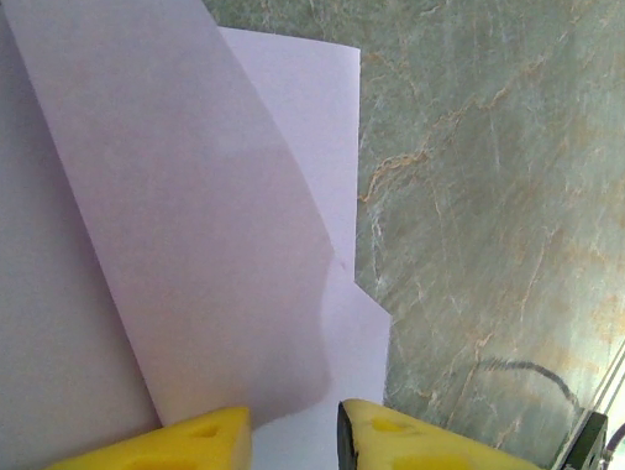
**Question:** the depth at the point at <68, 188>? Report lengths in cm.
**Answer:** 6.7 cm

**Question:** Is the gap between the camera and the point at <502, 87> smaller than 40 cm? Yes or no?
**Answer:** yes

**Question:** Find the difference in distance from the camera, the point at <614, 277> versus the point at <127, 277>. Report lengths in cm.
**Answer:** 30.9 cm

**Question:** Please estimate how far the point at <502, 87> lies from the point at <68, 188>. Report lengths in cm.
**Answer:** 15.3 cm

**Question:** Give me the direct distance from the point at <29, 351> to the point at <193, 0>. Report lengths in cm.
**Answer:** 5.9 cm

